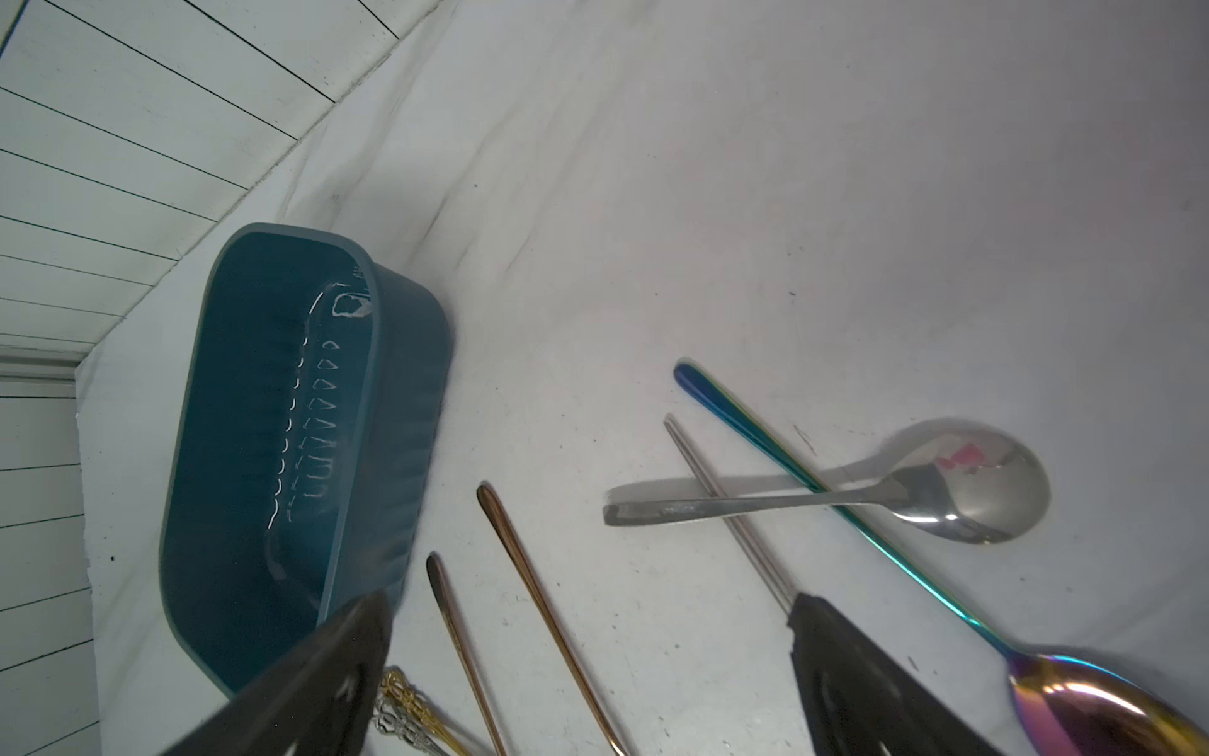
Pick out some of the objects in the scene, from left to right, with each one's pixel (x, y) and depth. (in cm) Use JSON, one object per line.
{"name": "blue plastic container", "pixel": [318, 372], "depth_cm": 32.0}
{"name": "copper utensil handle", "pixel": [442, 595], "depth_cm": 25.2}
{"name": "copper utensil handle", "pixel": [489, 501], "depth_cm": 24.1}
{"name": "silver spoon", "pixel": [977, 486], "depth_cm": 15.5}

